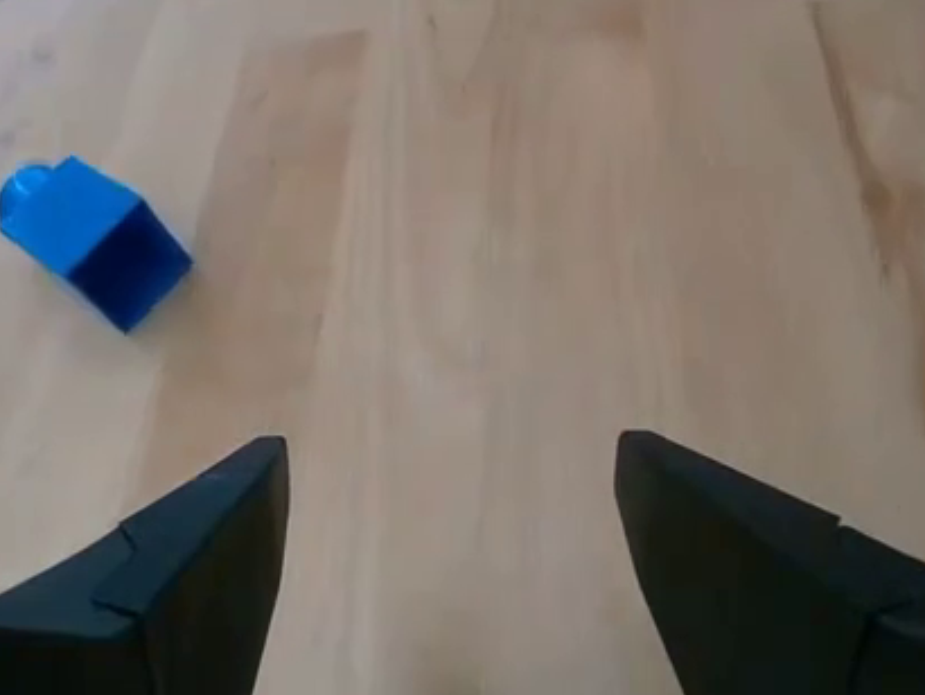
1. Tell me if the tool tip is pointed at the small blue one-stud block with no more than 5 centimetres of miss.
no
